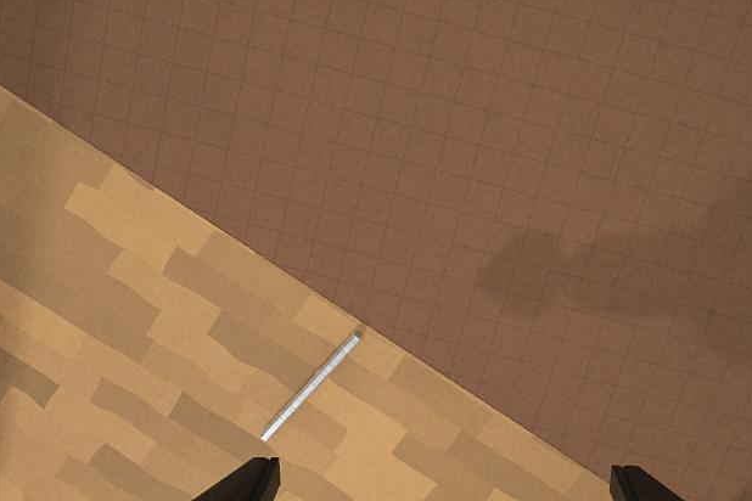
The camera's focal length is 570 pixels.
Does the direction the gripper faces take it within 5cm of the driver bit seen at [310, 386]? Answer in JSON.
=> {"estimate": false}
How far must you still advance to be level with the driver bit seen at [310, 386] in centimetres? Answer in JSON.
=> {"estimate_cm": 10.3}
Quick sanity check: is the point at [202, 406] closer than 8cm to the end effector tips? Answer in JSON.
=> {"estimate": false}
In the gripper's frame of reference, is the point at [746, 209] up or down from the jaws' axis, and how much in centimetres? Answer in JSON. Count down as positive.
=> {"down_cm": -3.4}
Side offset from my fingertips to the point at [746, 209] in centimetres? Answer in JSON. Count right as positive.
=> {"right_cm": 11.7}
